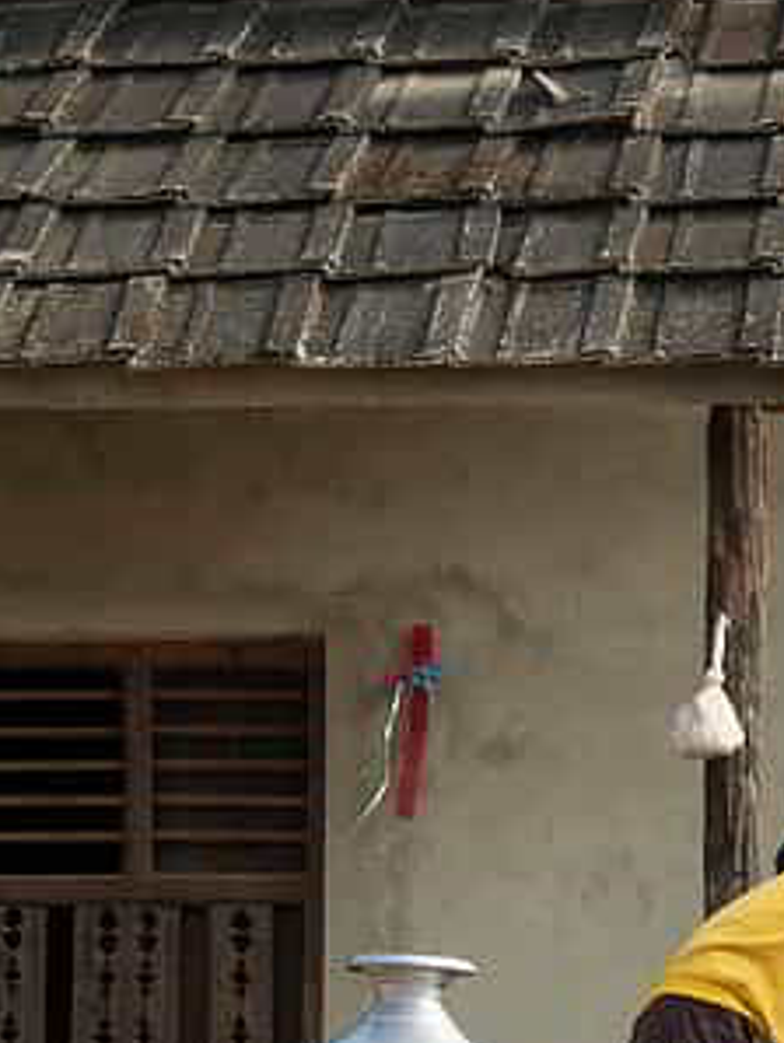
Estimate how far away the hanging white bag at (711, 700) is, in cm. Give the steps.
Edges: (717, 614), (734, 754)
Actual size ~ 33.4 cm
Apparent size = sqrt((734 - 717)**2 + (754 - 614)**2) = 141 px
Focal length ~ 6920 px
Depth = focal length * actual size / apparent size = 6920 * 33.4 / 141 = 1639.2 cm
